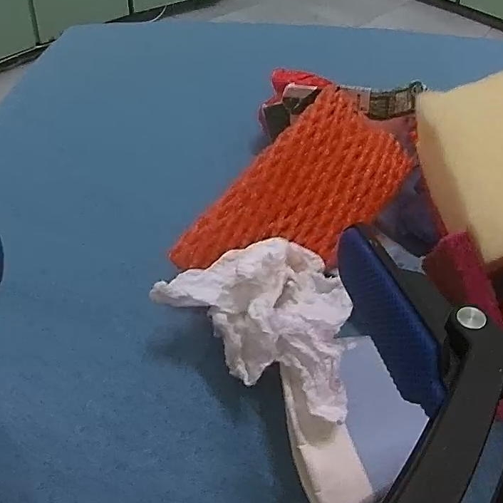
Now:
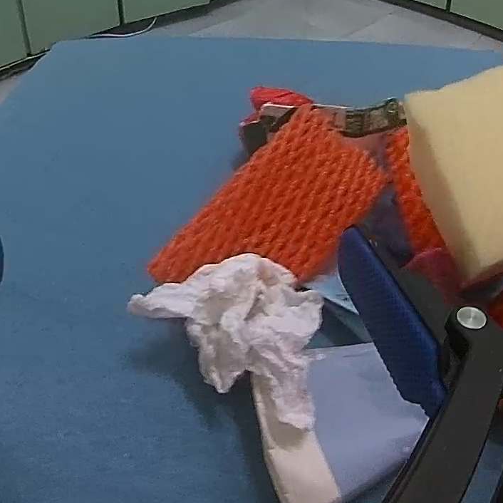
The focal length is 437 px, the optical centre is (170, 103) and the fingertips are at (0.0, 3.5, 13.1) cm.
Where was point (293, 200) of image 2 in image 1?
[319, 183]
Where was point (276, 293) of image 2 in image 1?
[305, 280]
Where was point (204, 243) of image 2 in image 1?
[228, 227]
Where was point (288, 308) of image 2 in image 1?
[318, 294]
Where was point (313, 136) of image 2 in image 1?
[339, 117]
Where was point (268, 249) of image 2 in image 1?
[294, 233]
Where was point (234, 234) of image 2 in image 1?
[259, 218]
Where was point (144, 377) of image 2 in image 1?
[164, 370]
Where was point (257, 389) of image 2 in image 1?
[286, 381]
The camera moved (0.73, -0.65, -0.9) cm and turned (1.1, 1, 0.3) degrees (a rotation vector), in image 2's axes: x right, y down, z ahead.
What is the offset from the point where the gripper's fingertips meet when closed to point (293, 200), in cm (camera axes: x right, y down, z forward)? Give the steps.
Match in image 1: (319, 183)
Lens distortion: too large to triangulate
Estimated depth ≈ 21.4 cm
Right of the camera ≈ 6.3 cm
Down from the camera ≈ 5.0 cm
Offset = (right, down, depth) − fingertips = (6.3, 5.0, 21.4) − (0.0, 3.5, 13.1) = (6.3, 1.5, 8.3) cm
Between the fingers? no
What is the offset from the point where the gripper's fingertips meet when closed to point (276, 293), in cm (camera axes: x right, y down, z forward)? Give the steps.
Match in image 1: (305, 280)
Lens distortion: too large to triangulate
Estimated depth ≈ 17.0 cm
Right of the camera ≈ 4.6 cm
Down from the camera ≈ 8.1 cm
Offset = (right, down, depth) − fingertips = (4.6, 8.1, 17.0) − (0.0, 3.5, 13.1) = (4.6, 4.6, 3.9) cm
Between the fingers? no
